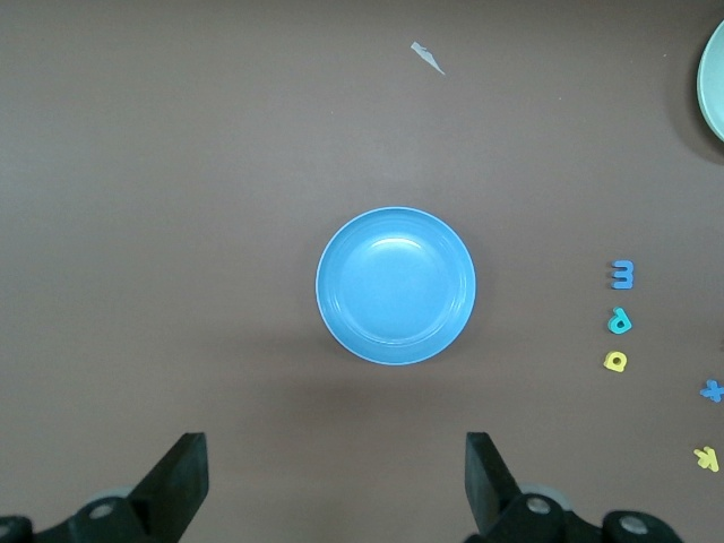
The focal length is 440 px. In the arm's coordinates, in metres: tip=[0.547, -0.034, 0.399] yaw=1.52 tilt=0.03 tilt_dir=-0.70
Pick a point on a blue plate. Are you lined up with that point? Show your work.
Blue plate: pixel (396, 272)
Where the gripper would land: (364, 289)
Offset right in the image: about 0.041 m
Offset up in the image: about 0.020 m
Image right, in the arm's axes = (cos(yaw), sin(yaw)) = (cos(1.52), sin(1.52)) = (0.051, 0.999)
Image up, in the arm's axes = (-sin(yaw), cos(yaw)) = (-0.999, 0.051)
Move = offset right * image right + offset up * image up = 0.041 * (0.051, 0.999) + 0.020 * (-0.999, 0.051) = (-0.018, 0.042) m
Target = tip + move = (0.547, -0.034) + (-0.018, 0.042) = (0.529, 0.008) m
Distance to move = sqrt((-0.018)^2 + 0.042^2) = 0.046 m
Lined up (within 0.02 m)? 0.046 >= 0.02, so no
